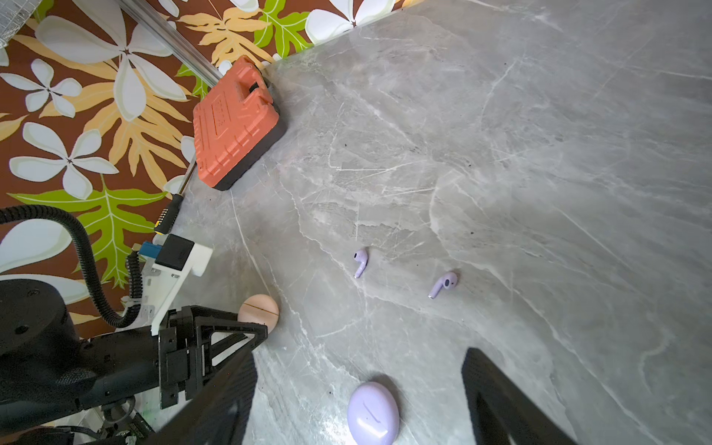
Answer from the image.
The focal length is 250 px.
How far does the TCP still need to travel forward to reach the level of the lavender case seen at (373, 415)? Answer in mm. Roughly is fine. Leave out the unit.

64

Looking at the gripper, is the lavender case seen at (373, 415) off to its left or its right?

right

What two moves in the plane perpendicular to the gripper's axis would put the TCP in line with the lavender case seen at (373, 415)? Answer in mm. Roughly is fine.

16 right; 153 down

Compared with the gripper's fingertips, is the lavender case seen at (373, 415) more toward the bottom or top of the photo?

bottom

